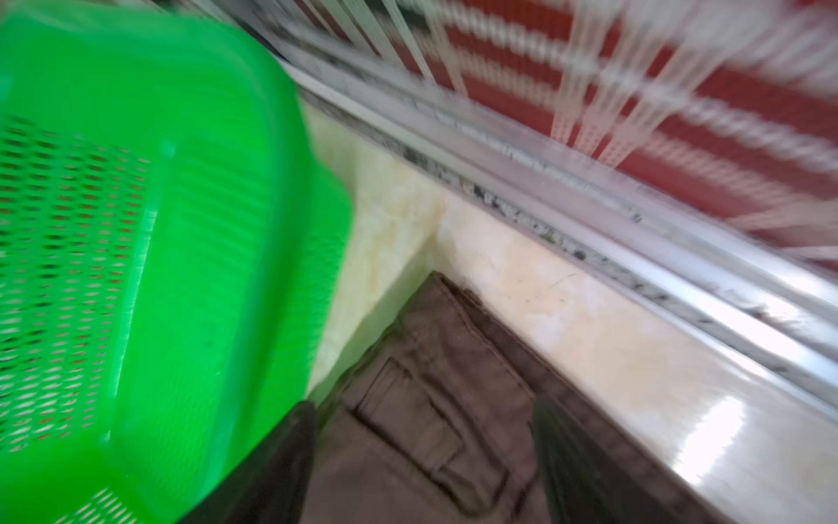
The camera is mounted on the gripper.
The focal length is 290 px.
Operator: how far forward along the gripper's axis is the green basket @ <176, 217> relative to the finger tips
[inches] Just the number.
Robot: 6.9
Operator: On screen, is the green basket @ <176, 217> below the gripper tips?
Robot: no
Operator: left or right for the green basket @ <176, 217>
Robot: left
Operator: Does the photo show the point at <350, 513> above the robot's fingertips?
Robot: no
